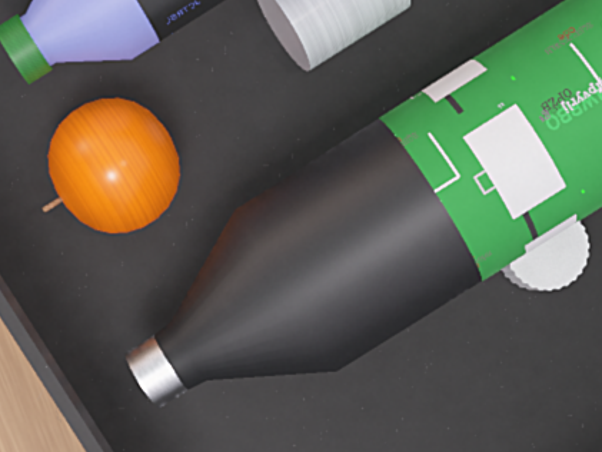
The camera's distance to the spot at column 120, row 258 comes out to 830 mm.
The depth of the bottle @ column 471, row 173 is 728 mm.
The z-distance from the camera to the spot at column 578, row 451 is 860 mm.
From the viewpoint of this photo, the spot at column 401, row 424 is 847 mm away.
